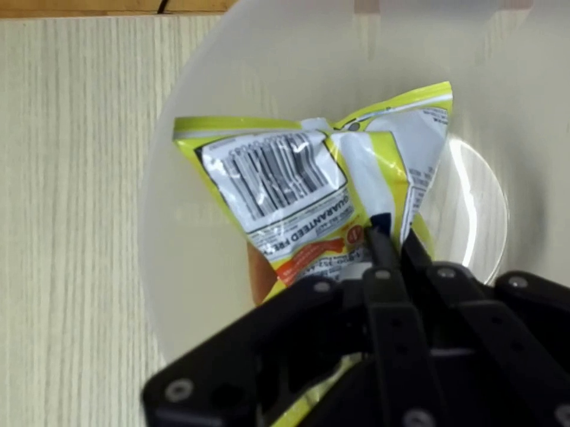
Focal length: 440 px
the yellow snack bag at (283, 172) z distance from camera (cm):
15.2
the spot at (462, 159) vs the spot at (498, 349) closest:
spot at (498, 349)
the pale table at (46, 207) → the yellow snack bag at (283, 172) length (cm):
15.6
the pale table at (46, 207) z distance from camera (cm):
24.1
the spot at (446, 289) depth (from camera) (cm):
11.9
